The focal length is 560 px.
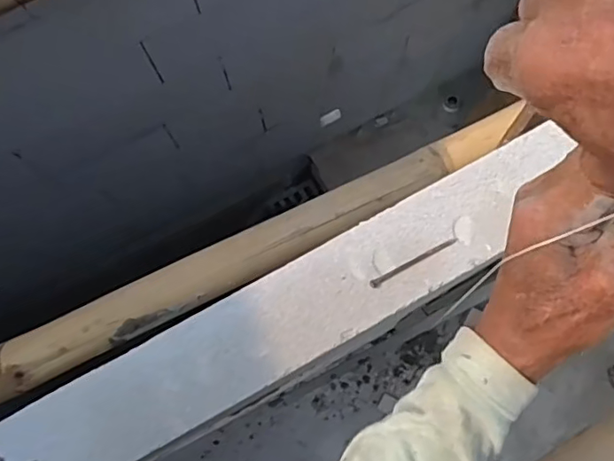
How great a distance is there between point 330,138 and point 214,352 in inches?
86.19

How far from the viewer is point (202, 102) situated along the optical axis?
183.6 centimetres

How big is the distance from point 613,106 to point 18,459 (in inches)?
17.45

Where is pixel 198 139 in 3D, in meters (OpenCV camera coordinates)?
(-0.376, -0.317, 1.993)

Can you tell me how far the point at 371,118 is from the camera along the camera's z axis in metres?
2.615

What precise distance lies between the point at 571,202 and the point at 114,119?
5.419 ft

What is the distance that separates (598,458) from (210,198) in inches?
76.49

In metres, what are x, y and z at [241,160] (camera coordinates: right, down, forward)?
(-0.256, -0.277, 2.233)

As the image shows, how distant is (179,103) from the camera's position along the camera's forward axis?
5.819ft

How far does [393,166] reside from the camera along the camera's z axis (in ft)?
2.601

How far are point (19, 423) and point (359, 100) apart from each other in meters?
2.089

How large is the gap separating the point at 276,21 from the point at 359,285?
4.517 feet

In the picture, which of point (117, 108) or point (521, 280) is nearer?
point (521, 280)

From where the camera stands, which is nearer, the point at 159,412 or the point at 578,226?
the point at 578,226

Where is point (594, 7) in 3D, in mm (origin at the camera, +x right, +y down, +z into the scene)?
(70, -54, 134)

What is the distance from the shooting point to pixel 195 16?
144.2 cm

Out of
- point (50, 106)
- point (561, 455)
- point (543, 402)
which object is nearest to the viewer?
point (561, 455)

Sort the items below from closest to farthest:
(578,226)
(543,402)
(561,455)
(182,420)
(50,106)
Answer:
(578,226) < (182,420) < (561,455) < (50,106) < (543,402)

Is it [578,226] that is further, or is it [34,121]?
[34,121]

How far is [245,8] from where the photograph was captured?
1530mm

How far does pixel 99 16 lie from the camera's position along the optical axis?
1.271m

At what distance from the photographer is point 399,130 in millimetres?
2738

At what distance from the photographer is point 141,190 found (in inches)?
84.32
